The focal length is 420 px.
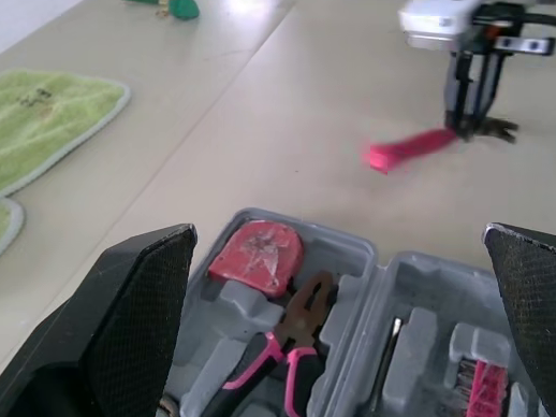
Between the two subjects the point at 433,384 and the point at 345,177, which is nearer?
the point at 433,384

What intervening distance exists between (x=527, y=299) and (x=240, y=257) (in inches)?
9.59

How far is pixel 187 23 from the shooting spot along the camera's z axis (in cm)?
63.4

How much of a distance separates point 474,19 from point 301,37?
344 mm

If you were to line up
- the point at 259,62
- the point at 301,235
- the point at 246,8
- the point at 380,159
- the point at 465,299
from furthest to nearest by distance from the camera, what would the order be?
the point at 246,8 > the point at 259,62 > the point at 380,159 > the point at 301,235 > the point at 465,299

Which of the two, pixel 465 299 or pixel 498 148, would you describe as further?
pixel 498 148

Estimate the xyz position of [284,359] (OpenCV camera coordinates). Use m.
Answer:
(0.005, 0.094, 0.265)

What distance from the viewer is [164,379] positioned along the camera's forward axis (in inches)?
3.24

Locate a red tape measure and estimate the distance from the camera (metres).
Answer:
(258, 254), 0.311 metres

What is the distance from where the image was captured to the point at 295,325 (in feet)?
0.90

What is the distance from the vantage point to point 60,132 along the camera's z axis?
0.46 m

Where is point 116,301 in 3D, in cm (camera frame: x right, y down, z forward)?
(-2.4, 1.4, 6.5)

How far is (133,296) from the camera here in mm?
69

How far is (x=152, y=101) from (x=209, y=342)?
1.065 ft

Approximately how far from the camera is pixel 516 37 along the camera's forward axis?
273 mm

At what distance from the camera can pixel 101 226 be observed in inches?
15.05

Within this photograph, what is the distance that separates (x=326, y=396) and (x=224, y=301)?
0.320 feet

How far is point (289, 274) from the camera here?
301 mm
